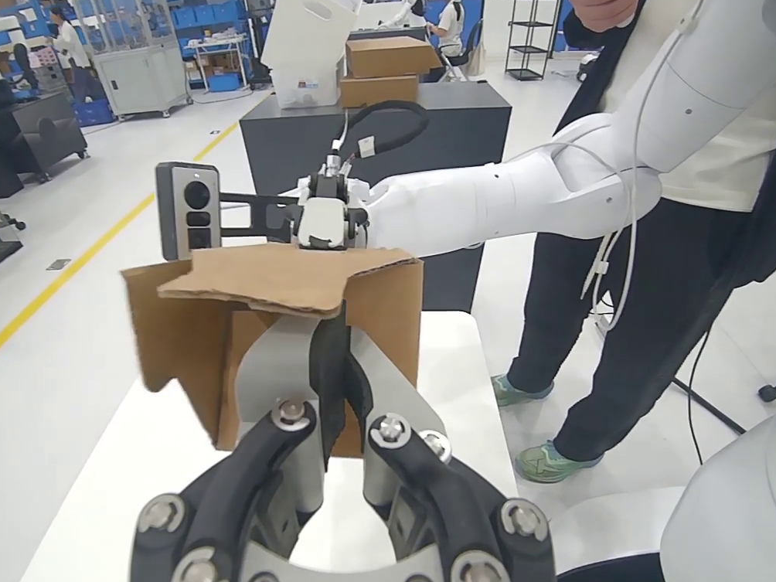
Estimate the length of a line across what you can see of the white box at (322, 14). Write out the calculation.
Physical span: about 20.6 cm
Edges: (276, 3), (355, 23)
Apparent span = sqrt((355 - 276)^2 + (23 - 3)^2) = 81 px
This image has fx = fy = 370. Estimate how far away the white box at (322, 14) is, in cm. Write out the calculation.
Depth = focal length * physical span / apparent span = 370 * 20.6 / 81 = 94.1 cm
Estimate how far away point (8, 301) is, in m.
2.018
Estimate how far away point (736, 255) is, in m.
0.552
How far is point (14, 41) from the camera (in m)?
3.329
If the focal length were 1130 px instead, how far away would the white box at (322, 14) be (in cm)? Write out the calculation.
Depth = focal length * physical span / apparent span = 1130 * 20.6 / 81 = 287.4 cm
